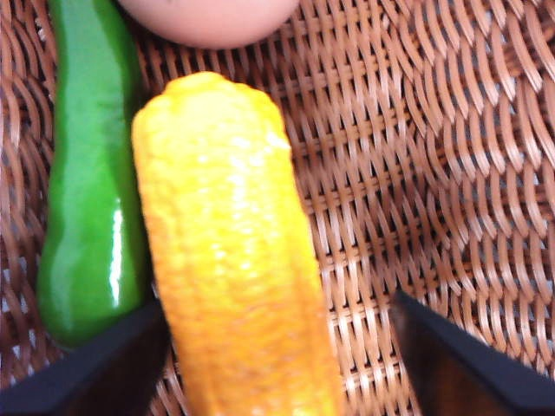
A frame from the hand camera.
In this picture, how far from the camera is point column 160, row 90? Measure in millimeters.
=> Point column 160, row 90 sits about 144 mm away.
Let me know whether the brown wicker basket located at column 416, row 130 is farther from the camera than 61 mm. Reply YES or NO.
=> YES
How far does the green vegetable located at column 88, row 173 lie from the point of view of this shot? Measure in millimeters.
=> Close to 111 mm.
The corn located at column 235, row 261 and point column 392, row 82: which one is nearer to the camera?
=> The corn located at column 235, row 261 is nearer the lens.
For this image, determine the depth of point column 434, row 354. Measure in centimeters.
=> Maybe 9.3 cm.
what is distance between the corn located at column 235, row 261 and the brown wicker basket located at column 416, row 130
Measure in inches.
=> It comes to 3.6 in.
